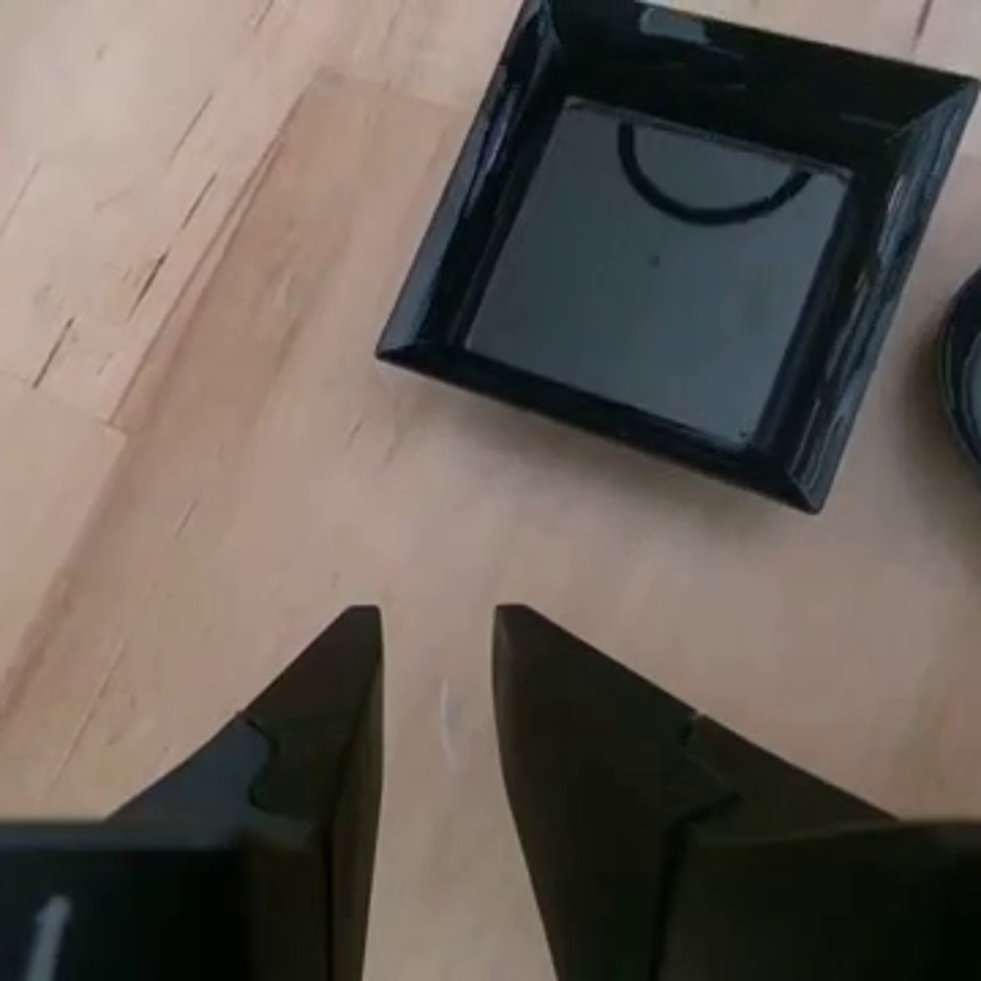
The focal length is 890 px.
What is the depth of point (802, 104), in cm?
12.6
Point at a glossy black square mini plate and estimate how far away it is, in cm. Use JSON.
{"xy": [655, 284], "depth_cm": 13.1}
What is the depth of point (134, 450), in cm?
14.9
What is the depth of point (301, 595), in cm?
14.0
